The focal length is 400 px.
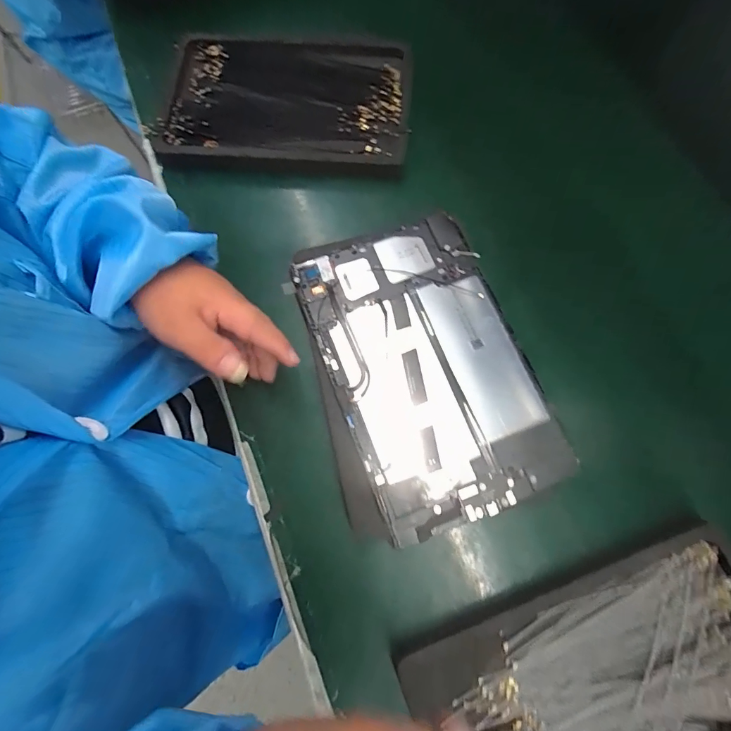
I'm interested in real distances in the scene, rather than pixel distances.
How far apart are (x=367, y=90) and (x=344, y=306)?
0.24 metres

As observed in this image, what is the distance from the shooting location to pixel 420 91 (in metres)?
0.57

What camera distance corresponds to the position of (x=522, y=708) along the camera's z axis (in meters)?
0.26

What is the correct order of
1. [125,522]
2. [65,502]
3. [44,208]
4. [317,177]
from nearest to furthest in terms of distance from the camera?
1. [65,502]
2. [125,522]
3. [44,208]
4. [317,177]

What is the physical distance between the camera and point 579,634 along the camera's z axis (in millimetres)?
276

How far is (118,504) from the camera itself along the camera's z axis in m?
0.23

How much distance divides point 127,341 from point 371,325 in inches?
7.10

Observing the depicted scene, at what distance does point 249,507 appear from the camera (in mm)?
344

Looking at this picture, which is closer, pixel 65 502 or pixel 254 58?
pixel 65 502

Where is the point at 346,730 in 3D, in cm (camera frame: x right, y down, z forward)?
(-0.6, 11.2, 12.3)

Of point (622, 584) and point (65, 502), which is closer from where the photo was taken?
point (65, 502)

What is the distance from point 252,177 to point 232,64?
131 millimetres

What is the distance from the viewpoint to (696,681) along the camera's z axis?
266mm

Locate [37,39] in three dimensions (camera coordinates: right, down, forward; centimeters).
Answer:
(-57.3, -57.1, 70.2)

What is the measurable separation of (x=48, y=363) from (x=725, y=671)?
1.517 ft

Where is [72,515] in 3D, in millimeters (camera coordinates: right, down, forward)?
(-146, 75, 201)

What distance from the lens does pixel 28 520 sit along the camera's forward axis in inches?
7.18

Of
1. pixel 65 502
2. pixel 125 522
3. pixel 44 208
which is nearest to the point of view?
pixel 65 502

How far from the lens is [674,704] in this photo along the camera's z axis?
26.2cm

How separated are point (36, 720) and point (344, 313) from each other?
27.8 centimetres

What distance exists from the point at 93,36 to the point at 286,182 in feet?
2.02

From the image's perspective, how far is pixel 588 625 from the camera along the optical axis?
27.6cm

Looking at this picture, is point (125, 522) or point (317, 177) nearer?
point (125, 522)
